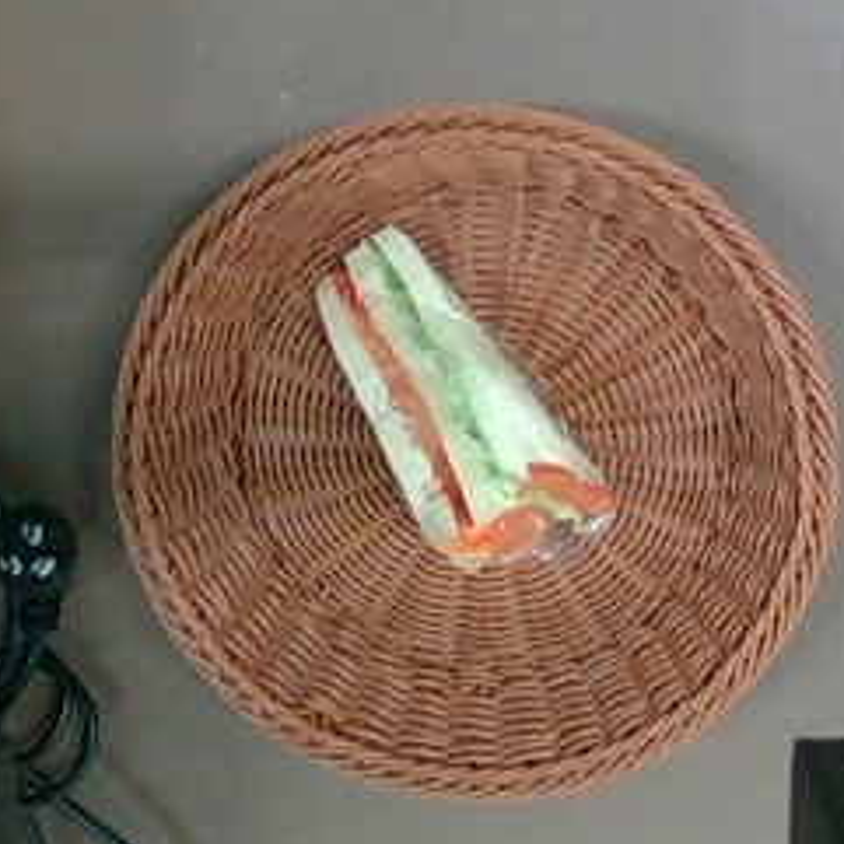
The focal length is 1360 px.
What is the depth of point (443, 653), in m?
0.60
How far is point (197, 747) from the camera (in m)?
0.63
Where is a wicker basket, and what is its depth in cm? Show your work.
Pixel: (677, 527)
Edges: (113, 451), (838, 451)
Span in pixels = 838 − 113 = 725 px
Real span ≈ 29.4 cm
Depth = focal length × real span ÷ span in pixels = 1360 × 29.4 ÷ 725 = 55.2 cm
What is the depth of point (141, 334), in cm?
54.5
